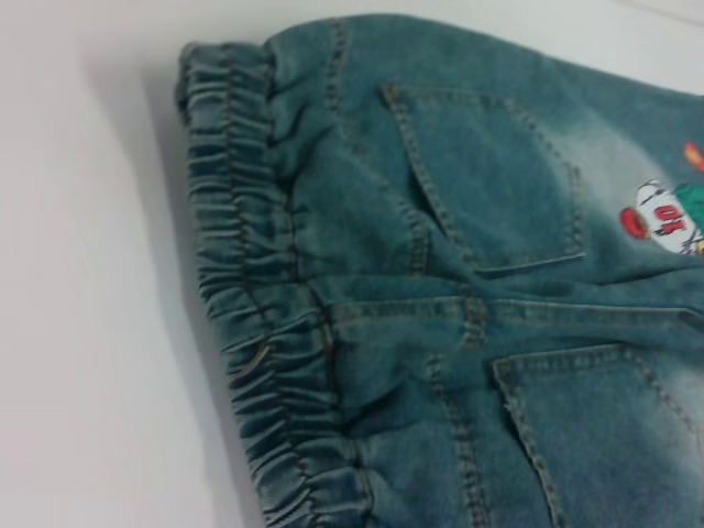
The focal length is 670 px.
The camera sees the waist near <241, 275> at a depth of 10.5 inches.
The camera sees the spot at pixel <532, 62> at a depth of 17.5 inches.
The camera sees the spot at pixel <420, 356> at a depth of 11.2 inches.
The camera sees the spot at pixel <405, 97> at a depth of 14.3 inches.
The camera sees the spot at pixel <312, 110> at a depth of 12.4 inches.
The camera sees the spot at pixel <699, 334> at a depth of 15.5 inches.
